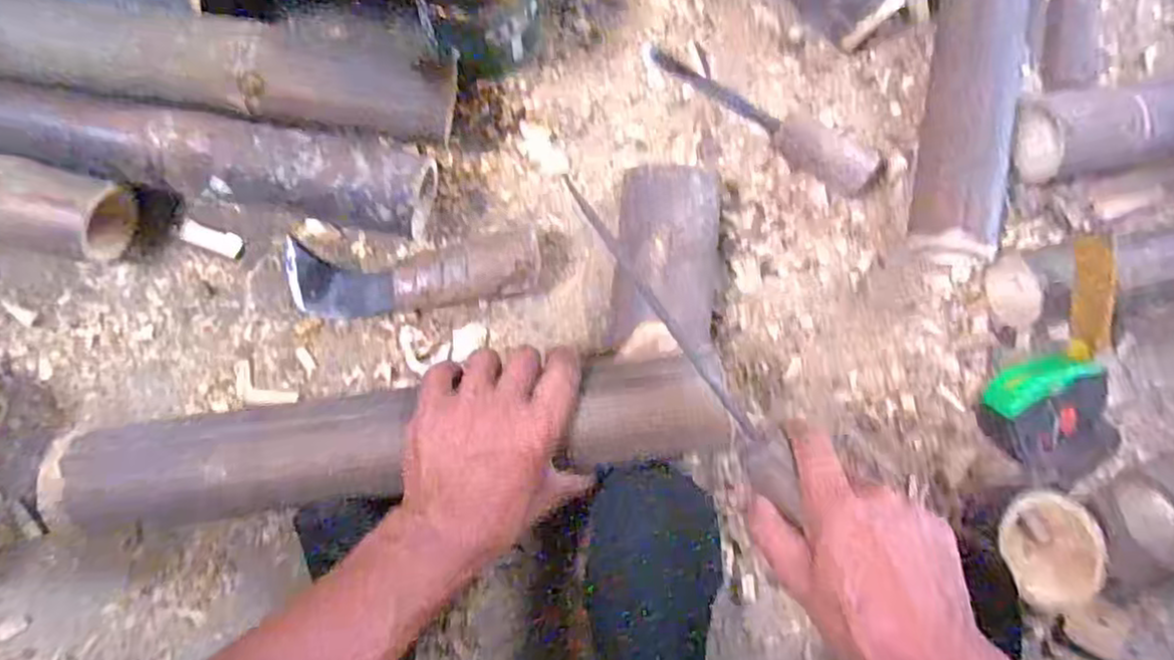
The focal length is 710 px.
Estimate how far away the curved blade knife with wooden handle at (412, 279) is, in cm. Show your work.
Opposite edges: (287, 279), (541, 269)
True size ≈ 19.5 cm
Size in the image = √((541 - 287)² + (279 - 269)²) = 254 px
Distance = focal length × true size / size in the image = 710 × 19.5 / 254 = 54.5 cm
